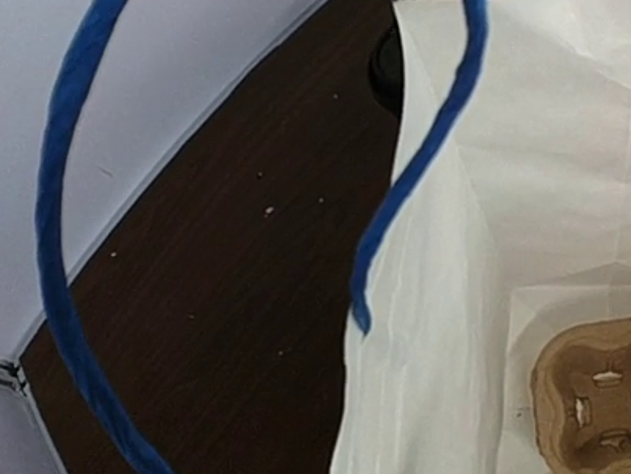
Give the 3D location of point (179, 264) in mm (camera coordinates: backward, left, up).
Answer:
(-538, 141, -28)

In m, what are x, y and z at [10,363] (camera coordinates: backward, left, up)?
(-0.632, 0.422, -0.166)

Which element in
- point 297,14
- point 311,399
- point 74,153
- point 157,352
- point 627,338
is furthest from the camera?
point 297,14

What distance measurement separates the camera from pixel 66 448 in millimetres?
514

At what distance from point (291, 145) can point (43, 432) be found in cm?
43.8

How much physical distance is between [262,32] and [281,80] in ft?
0.300

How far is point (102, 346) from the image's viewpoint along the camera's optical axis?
1.783ft

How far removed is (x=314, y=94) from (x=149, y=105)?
0.652 ft

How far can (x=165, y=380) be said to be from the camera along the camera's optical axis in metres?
0.486

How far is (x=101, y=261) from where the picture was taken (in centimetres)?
60.0

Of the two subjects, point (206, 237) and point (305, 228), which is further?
point (206, 237)

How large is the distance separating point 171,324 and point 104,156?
22.4 cm

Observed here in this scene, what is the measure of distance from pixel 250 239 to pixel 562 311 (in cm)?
29.4

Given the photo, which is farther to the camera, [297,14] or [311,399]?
[297,14]

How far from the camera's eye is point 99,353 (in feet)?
1.778

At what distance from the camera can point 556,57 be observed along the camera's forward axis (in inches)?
6.01

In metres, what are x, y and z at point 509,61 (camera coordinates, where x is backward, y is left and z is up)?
(-0.161, -0.063, 0.059)

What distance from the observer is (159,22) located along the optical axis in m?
0.541

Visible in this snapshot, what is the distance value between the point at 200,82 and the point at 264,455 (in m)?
0.431

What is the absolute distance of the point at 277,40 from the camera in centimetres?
63.0

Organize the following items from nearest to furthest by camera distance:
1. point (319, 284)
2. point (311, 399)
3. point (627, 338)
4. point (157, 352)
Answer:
1. point (627, 338)
2. point (311, 399)
3. point (319, 284)
4. point (157, 352)

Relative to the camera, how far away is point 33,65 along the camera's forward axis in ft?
1.575

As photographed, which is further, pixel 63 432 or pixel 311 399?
pixel 63 432
